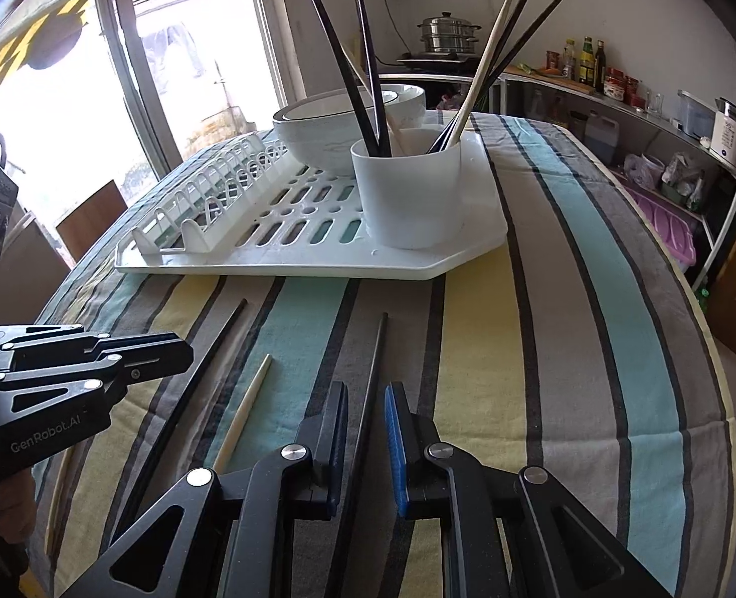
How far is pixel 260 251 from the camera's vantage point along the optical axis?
217 mm

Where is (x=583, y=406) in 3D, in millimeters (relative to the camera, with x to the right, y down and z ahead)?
(106, 51, 117)

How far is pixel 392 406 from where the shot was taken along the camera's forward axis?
0.101 meters

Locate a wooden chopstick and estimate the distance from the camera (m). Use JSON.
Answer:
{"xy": [245, 410], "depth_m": 0.140}

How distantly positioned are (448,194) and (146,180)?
1281 millimetres

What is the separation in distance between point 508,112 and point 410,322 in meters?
1.241

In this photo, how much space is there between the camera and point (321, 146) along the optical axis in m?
0.244

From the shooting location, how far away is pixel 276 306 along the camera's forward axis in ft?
0.619

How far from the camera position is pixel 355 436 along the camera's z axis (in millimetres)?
128

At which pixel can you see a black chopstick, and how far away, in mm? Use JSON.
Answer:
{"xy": [376, 360], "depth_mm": 153}

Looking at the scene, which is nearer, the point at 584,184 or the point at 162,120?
the point at 584,184

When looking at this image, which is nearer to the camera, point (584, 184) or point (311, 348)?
point (311, 348)

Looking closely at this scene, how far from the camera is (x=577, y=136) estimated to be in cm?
101.9

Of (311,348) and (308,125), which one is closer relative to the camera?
(311,348)

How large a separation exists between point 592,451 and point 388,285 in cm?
14.8

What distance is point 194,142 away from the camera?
2.657m

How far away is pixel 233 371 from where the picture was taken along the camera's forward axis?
159 millimetres

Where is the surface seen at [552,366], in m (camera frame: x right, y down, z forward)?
(0.095, 0.033, 0.136)

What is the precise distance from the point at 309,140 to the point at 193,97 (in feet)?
10.191
